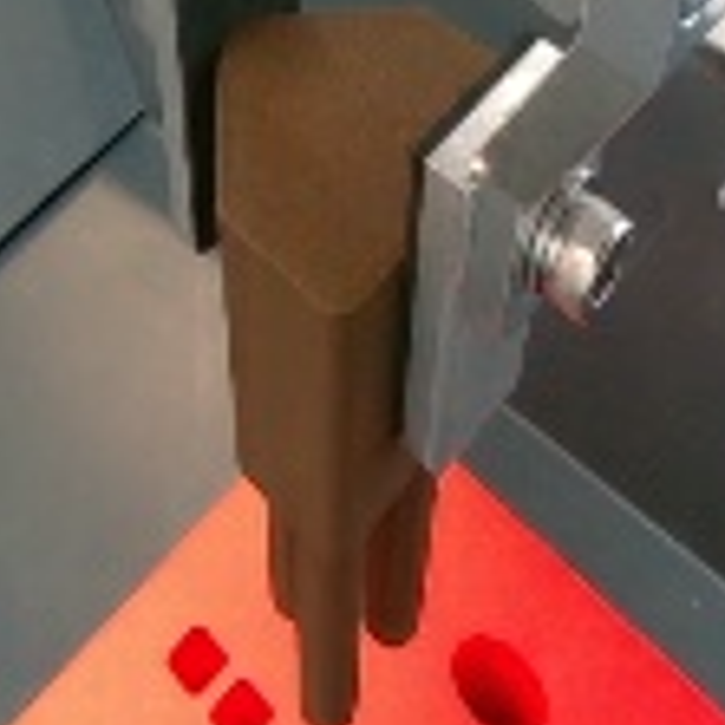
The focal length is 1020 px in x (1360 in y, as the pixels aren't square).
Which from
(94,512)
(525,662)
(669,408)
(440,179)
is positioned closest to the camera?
(440,179)

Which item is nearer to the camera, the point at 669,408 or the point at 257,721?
the point at 257,721

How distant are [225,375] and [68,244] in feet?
0.380

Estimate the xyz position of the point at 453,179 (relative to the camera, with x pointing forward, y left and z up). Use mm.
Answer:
(109, -9, 14)

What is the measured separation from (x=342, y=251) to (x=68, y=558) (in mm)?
365

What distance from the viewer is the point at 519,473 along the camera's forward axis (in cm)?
47.3

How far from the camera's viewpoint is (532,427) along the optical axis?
0.485m

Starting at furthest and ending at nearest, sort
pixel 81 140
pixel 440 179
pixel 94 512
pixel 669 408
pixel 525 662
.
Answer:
1. pixel 81 140
2. pixel 94 512
3. pixel 669 408
4. pixel 525 662
5. pixel 440 179

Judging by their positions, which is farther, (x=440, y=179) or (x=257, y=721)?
(x=257, y=721)

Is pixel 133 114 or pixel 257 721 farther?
pixel 133 114

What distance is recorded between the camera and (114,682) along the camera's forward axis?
1.204 ft

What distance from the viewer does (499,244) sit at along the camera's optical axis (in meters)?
0.111

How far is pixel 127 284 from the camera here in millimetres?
536

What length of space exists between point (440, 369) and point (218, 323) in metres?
0.405

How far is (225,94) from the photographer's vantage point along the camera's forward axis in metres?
0.134

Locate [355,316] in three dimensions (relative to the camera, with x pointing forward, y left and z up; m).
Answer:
(0.117, 0.001, 0.004)

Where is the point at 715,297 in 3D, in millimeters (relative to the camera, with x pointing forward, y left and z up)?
(385, -128, 17)

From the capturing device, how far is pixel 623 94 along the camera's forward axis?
0.107m

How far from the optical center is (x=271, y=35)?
0.139 metres

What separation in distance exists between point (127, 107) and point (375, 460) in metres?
0.490

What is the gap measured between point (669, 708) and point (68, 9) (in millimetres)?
413

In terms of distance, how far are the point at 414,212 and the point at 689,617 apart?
355mm

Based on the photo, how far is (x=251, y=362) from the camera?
13.4cm
